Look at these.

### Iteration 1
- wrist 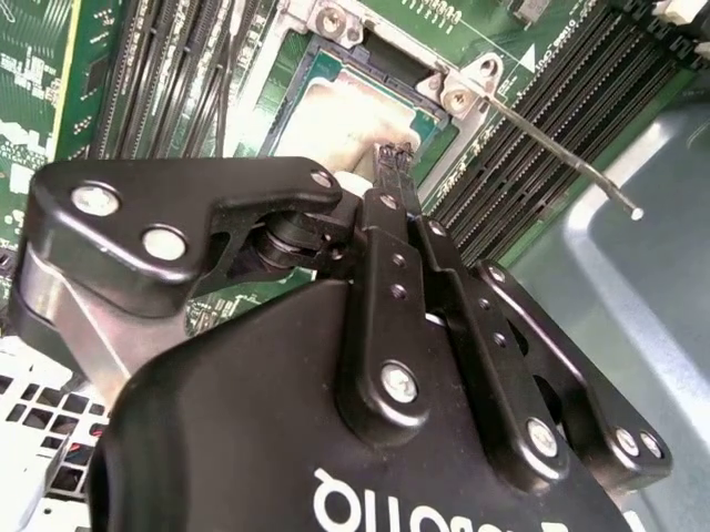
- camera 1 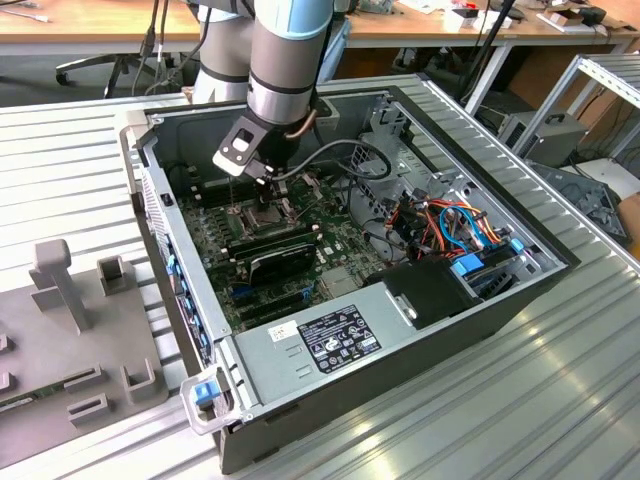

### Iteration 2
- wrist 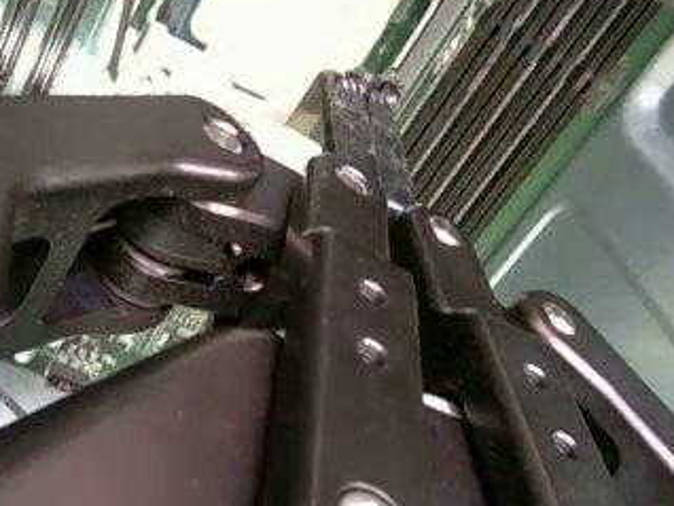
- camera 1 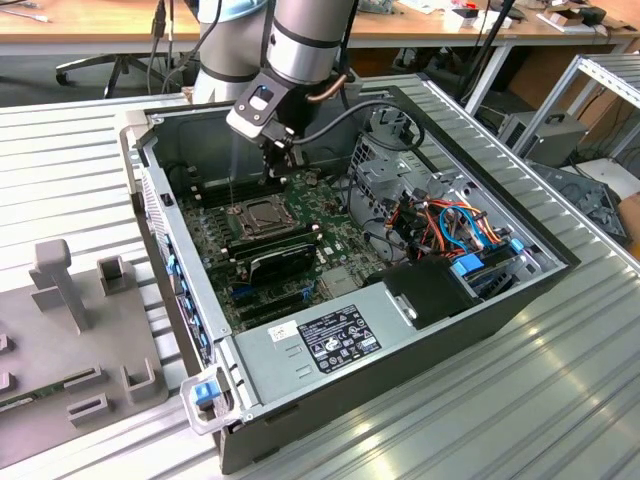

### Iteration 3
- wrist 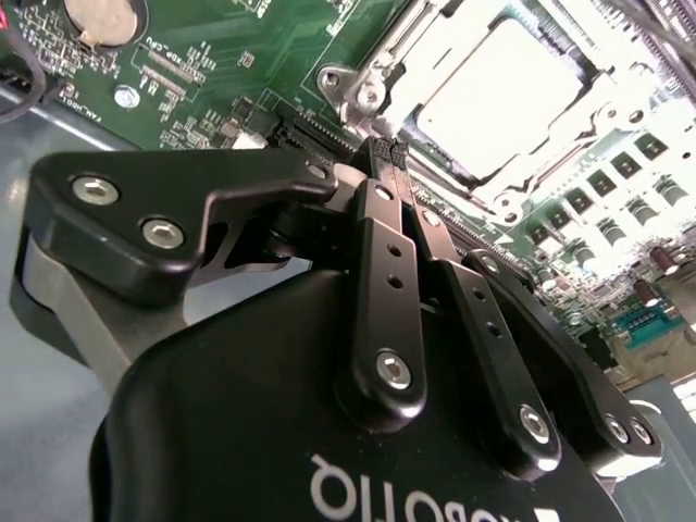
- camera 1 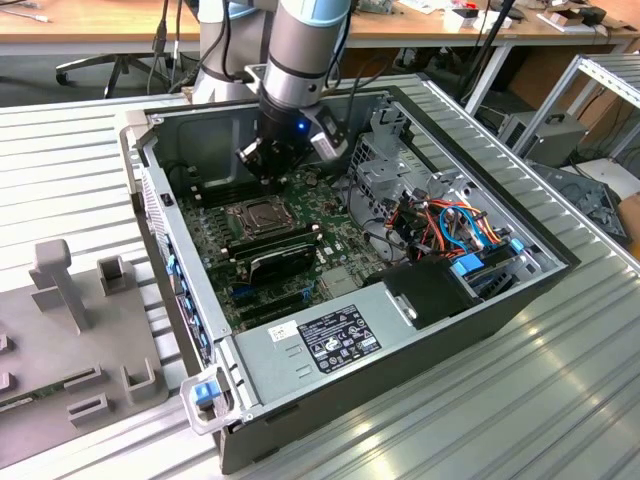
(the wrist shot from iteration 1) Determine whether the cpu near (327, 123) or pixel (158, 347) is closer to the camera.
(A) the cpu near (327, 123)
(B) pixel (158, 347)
(B)

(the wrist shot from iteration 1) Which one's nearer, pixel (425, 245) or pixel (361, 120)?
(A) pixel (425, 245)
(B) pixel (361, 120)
(A)

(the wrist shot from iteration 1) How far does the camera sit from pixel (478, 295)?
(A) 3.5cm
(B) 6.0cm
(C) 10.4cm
(C)

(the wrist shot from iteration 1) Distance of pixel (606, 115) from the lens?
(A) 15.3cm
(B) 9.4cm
(A)

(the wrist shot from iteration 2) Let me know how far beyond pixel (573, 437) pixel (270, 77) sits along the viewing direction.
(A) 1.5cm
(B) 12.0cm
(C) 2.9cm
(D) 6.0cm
(B)

